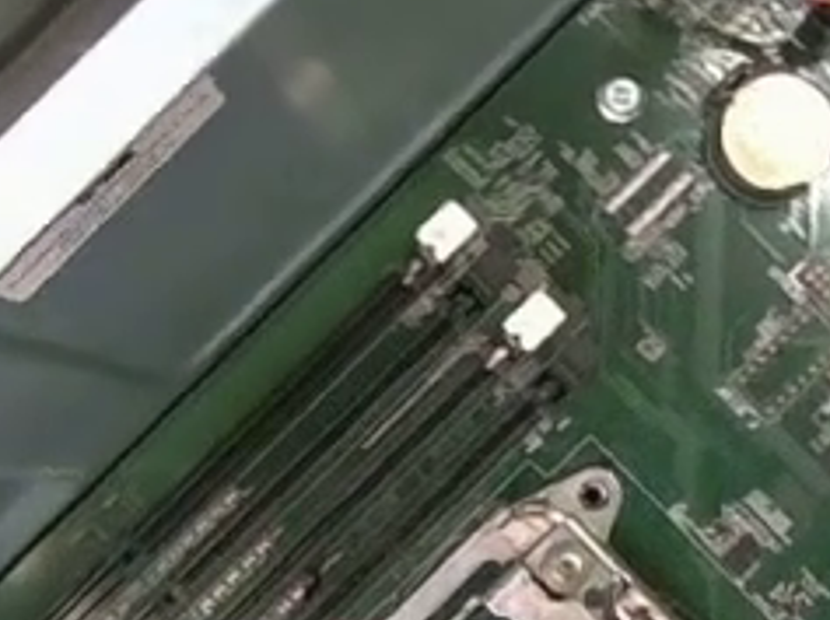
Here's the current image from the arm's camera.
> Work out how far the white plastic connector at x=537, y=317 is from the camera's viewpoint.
0.226 m.
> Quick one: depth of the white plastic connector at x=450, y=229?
0.226 m.
